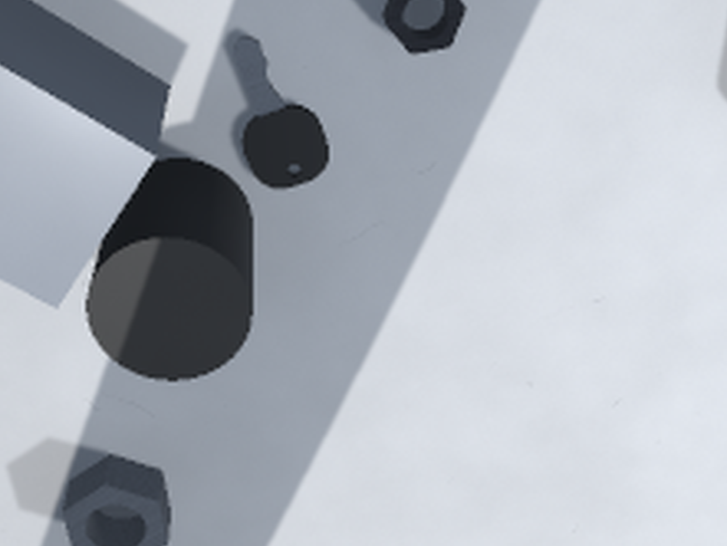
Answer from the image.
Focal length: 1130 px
The direct distance between the key @ column 277, row 126 and the surface at column 386, row 245 works out to 5.2 centimetres.
Of the cylinder @ column 175, row 274 and the surface at column 488, row 172, the more remote from the camera is the surface at column 488, row 172.
The camera is separated from the key @ column 277, row 126 by 32.5 centimetres.
The surface at column 583, row 106 is at a depth of 33.3 centimetres.
Measured from the camera, the surface at column 574, row 120 is 33.5 centimetres away.
